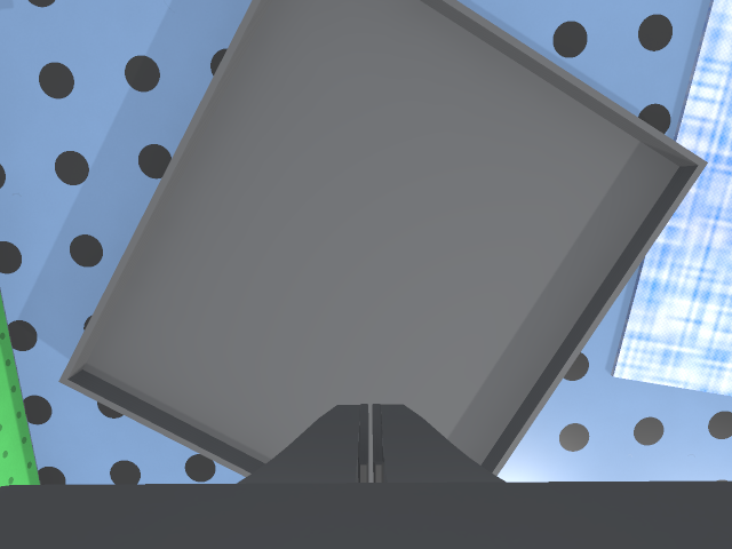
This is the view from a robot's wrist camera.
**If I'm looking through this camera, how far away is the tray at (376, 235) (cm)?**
23cm or so.

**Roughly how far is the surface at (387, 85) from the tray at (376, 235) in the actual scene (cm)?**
My estimate is 7cm.

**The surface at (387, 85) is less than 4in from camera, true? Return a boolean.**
false

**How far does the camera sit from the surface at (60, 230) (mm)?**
Estimated at 233mm.

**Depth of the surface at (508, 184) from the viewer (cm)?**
Approximately 23cm.

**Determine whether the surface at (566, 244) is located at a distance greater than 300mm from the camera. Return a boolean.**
false

